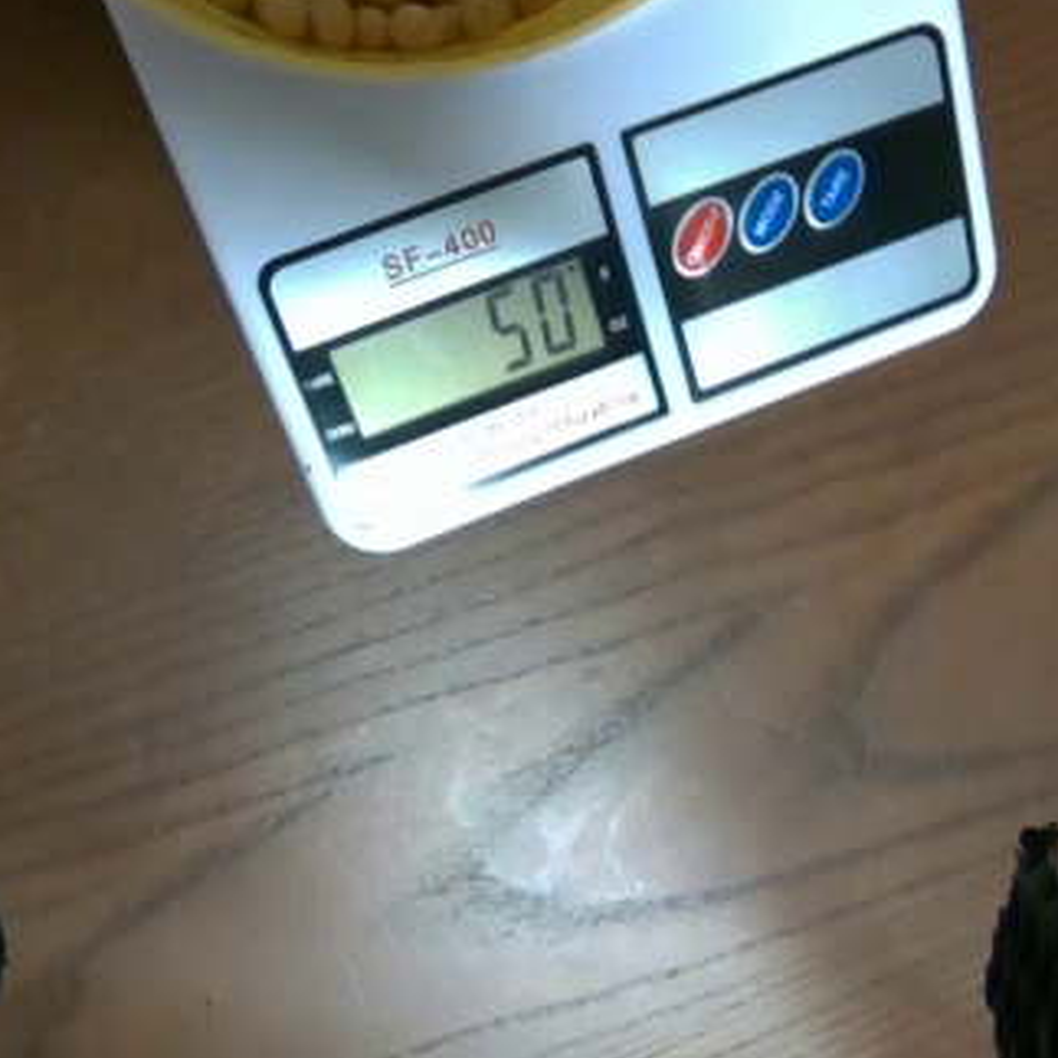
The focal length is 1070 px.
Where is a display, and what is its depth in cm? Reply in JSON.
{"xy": [499, 335], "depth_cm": 20.7}
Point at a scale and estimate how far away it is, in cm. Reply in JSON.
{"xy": [571, 250], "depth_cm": 20.5}
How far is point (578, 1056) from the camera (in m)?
0.267
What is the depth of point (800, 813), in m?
0.263
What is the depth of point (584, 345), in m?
0.211
